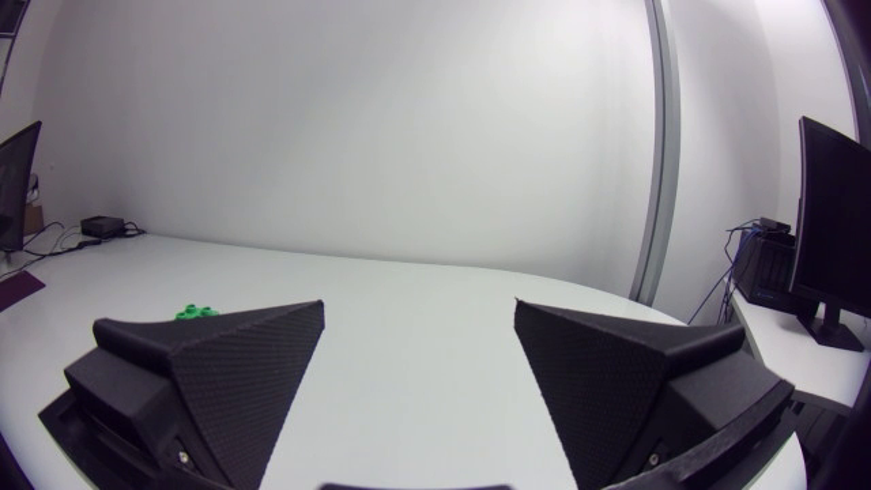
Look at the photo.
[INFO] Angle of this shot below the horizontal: 14 deg
